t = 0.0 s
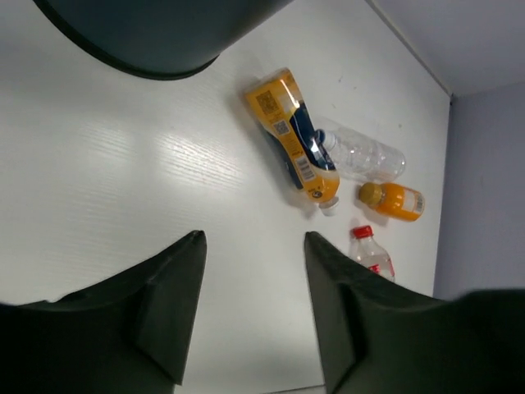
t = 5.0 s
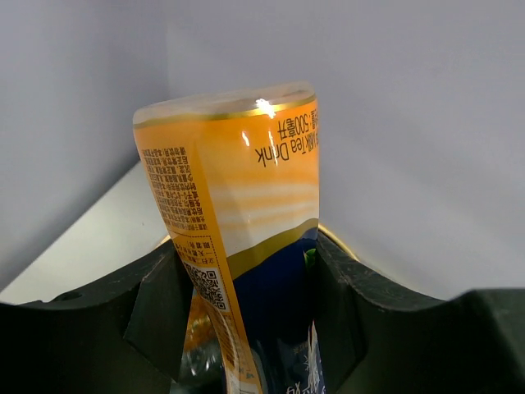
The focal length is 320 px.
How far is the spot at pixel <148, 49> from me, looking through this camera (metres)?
Its depth is about 0.467 m.
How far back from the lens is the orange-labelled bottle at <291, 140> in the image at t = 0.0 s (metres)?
0.406 m from the camera.
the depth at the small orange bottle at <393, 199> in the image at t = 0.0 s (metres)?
The small orange bottle at <393, 199> in the image at t = 0.0 s sits about 0.560 m away.
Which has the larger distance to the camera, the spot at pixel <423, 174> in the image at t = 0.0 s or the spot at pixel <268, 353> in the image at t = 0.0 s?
The more distant is the spot at pixel <423, 174> in the image at t = 0.0 s.
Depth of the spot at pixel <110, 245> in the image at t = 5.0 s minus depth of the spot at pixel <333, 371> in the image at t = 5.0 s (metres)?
Close to 0.414 m.
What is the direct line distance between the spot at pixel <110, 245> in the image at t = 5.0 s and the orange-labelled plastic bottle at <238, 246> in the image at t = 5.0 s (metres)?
Looks like 0.479 m.
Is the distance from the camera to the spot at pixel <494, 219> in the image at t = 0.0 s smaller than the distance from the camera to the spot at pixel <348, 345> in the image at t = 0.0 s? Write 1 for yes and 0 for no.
0
